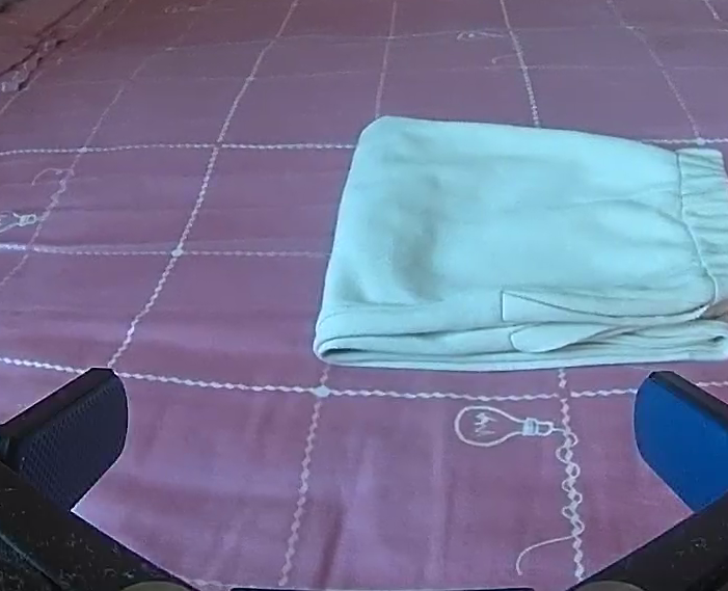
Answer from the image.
How far off is the point at (157, 488) from whoever took this picture?
about 44.4 centimeters
How far off is the point at (143, 259) from whoever took this picture?
about 63.2 centimeters
How far off is the point at (634, 248) from whoever took this picture?
about 51.4 centimeters
How far off is the point at (435, 283) from whoever took this picture?
about 53.0 centimeters
